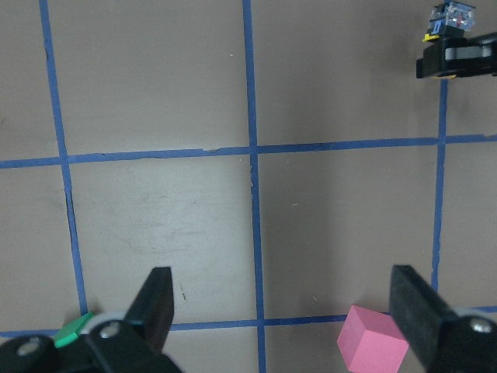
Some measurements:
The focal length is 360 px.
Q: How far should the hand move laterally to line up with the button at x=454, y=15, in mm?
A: Right by 174 mm.
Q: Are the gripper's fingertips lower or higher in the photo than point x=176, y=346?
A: Higher.
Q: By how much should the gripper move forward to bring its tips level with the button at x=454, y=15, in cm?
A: 22.6 cm.
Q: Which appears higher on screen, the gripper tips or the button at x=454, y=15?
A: The button at x=454, y=15.
